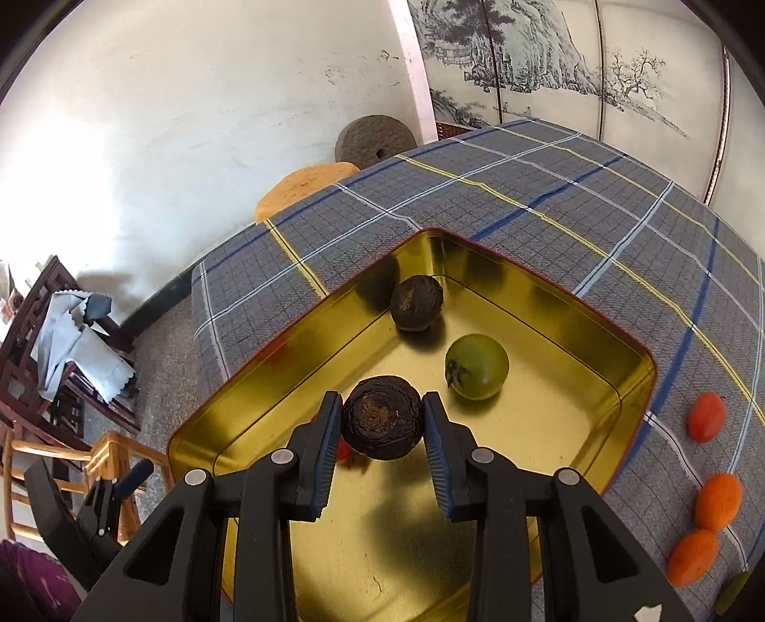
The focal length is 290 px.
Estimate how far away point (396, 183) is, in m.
0.34
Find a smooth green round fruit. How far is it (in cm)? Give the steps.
Location: (477, 366)
Opposite edges: (476, 333), (476, 401)
Size in pixels = 401 - 333 = 68 px
Physical size ≈ 3.7 cm
Depth = focal length · physical size / size in pixels = 290 · 3.7 / 68 = 15.8 cm
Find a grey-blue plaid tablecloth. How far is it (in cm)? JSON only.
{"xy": [550, 201], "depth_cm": 26.2}
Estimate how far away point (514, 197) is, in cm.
27.7
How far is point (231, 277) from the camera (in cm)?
30.5
